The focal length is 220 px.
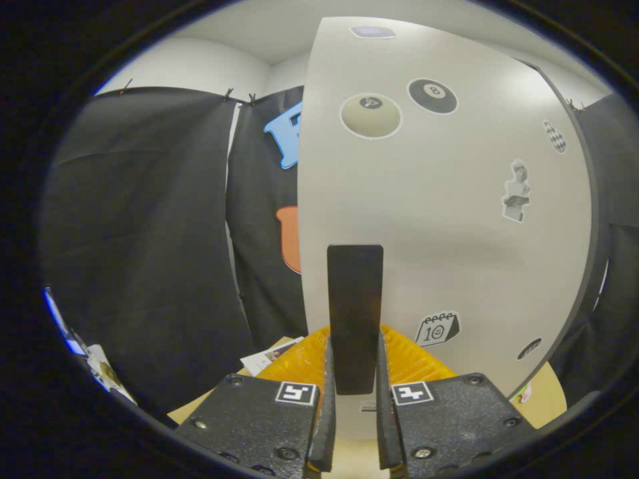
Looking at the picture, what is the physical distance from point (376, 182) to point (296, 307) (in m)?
0.807

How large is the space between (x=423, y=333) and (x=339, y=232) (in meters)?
0.117

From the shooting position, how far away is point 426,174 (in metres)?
0.140

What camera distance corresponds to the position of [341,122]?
0.150 m

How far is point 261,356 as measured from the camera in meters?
0.575

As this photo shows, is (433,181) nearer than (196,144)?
Yes

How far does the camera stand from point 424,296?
0.482 ft

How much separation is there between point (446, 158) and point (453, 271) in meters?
0.101

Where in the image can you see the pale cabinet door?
(452, 219)

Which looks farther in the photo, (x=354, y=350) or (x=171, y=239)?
(x=171, y=239)

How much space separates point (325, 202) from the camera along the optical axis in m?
0.161

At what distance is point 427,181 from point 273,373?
168 millimetres

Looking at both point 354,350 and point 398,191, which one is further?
point 398,191

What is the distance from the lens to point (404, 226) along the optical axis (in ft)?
0.489

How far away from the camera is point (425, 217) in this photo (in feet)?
0.473

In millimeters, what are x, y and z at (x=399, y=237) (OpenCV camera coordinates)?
(57, -2, 151)

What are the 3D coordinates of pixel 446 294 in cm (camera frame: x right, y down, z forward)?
(9.7, 4.9, 14.3)

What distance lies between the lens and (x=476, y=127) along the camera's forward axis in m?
0.121
